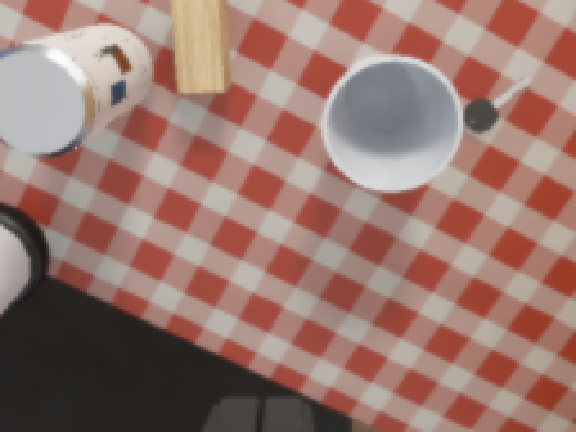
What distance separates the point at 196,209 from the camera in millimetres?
477

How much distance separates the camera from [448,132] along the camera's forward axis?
356 millimetres

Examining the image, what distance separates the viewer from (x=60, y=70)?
12.36 inches

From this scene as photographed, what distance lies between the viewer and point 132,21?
0.418 m

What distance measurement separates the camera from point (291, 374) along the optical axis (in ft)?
1.756

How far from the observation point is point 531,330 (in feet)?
1.647

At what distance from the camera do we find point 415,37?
0.409 metres

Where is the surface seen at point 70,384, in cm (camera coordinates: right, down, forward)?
(-29.6, 22.4, 85.6)

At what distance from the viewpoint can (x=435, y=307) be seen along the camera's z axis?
49.9 centimetres
